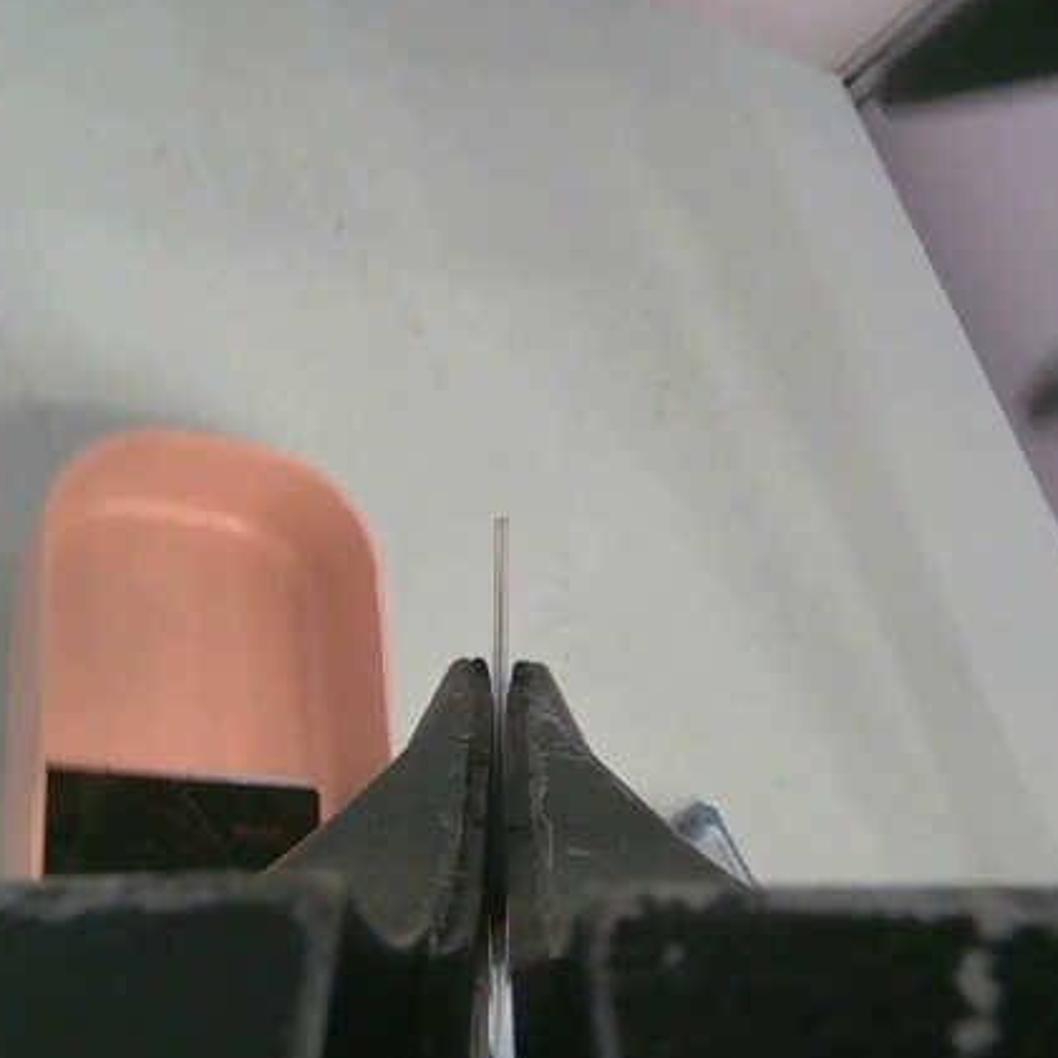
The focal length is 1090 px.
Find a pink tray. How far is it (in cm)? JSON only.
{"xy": [200, 671], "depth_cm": 33.3}
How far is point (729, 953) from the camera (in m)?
0.033
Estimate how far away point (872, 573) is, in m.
0.582
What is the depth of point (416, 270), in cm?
47.0
